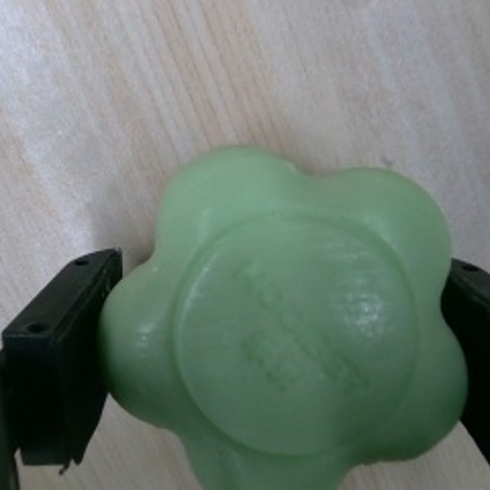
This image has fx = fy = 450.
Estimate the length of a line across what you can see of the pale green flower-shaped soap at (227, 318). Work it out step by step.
Physical size: about 5.4 cm
Edges: (103, 318), (442, 318)
Size in the image = 442 - 103 = 339 px
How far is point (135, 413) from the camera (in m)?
0.072
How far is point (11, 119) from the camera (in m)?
0.101
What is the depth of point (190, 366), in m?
0.065
